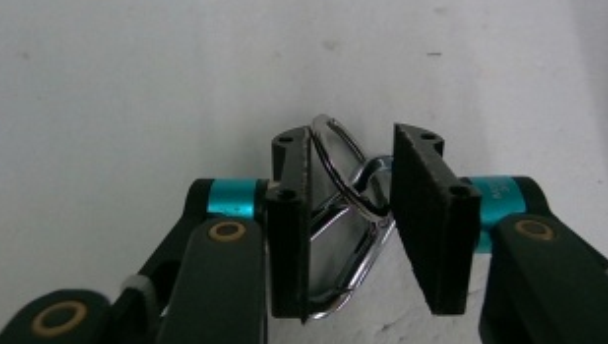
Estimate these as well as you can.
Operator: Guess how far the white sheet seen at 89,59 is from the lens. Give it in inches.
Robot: From the lens, the white sheet seen at 89,59 is about 4 in away.
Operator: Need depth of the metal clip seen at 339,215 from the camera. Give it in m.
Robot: From where the picture was taken, the metal clip seen at 339,215 is about 0.10 m away.
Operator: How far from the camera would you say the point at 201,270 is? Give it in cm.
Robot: Looking through the camera, the point at 201,270 is about 6 cm away.
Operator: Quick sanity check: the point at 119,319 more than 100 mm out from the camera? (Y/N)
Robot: N
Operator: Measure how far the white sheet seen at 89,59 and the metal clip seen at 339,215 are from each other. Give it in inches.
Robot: The metal clip seen at 339,215 lies at a distance from the white sheet seen at 89,59 of about 3 in.
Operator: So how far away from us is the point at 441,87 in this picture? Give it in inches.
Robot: In this image, the depth of the point at 441,87 is roughly 5 in.
